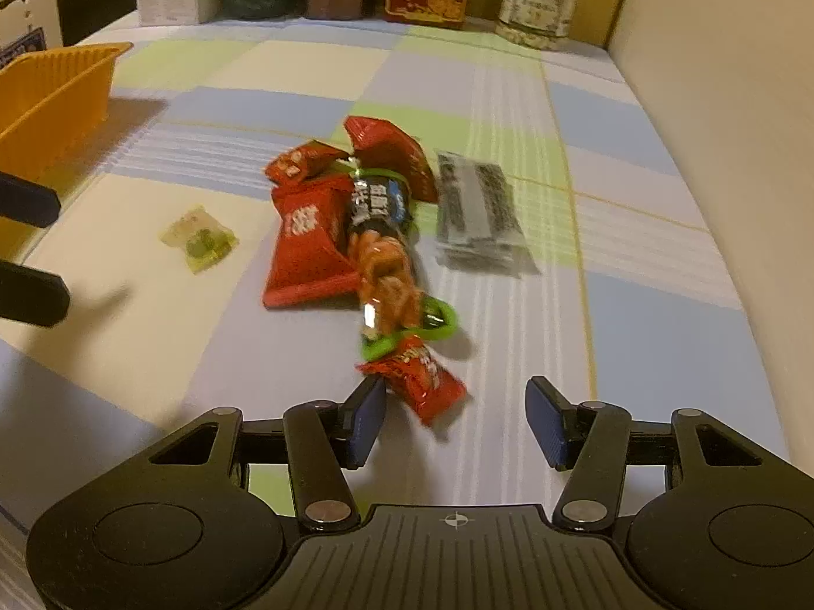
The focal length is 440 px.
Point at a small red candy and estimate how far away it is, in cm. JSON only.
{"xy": [425, 379], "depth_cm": 16.0}
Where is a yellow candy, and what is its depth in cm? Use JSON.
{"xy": [200, 239], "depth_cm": 19.9}
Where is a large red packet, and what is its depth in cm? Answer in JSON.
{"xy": [308, 250], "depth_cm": 18.8}
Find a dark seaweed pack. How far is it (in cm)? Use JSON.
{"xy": [480, 218], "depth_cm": 22.2}
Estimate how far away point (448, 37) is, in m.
0.50
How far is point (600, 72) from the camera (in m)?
0.50
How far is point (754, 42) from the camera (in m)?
0.24
